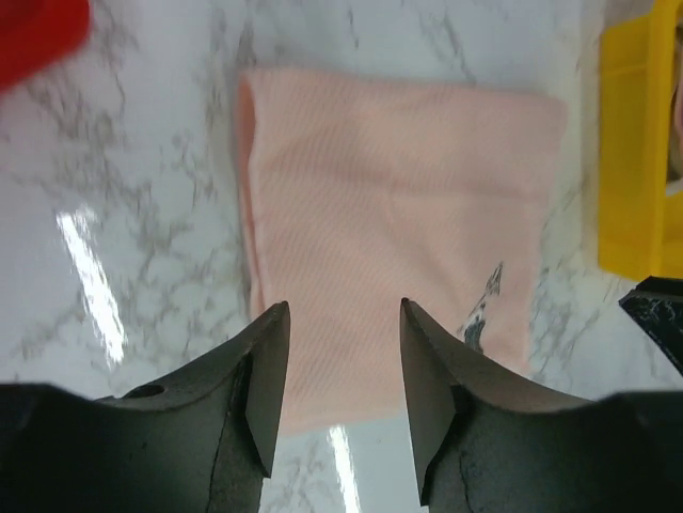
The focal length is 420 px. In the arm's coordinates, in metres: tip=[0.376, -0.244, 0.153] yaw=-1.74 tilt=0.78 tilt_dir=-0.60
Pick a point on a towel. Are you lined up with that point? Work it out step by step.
Towel: pixel (390, 191)
Spot straight below the gripper: (263, 248)
Error right in the image ≈ 0.093 m
Error up in the image ≈ 0.036 m
Image right, in the arm's axes = (cos(yaw), sin(yaw)) = (cos(-1.74), sin(-1.74)) = (-0.168, -0.986)
Image up, in the arm's axes = (-sin(yaw), cos(yaw)) = (0.986, -0.168)
Move = error right × image right + error up × image up = 0.093 × (-0.168, -0.986) + 0.036 × (0.986, -0.168) = (0.020, -0.098) m
Goal = tip + move = (0.376, -0.244) + (0.020, -0.098) = (0.396, -0.342) m
Length of the move = √(0.020² + (-0.098)²) = 0.100 m
Lined up (within 0.02 m)? 0.100 ≥ 0.02, so no
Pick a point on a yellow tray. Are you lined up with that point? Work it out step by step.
Yellow tray: pixel (641, 219)
Spot straight below the gripper: (263, 248)
Error right in the image ≈ 0.313 m
Error up in the image ≈ 0.011 m
Image right, in the arm's axes = (cos(yaw), sin(yaw)) = (cos(-1.74), sin(-1.74)) = (-0.168, -0.986)
Image up, in the arm's axes = (-sin(yaw), cos(yaw)) = (0.986, -0.168)
Move = error right × image right + error up × image up = 0.313 × (-0.168, -0.986) + 0.011 × (0.986, -0.168) = (-0.042, -0.310) m
Goal = tip + move = (0.376, -0.244) + (-0.042, -0.310) = (0.334, -0.554) m
Length of the move = √((-0.042)² + (-0.310)²) = 0.313 m
Lined up (within 0.02 m)? 0.313 ≥ 0.02, so no
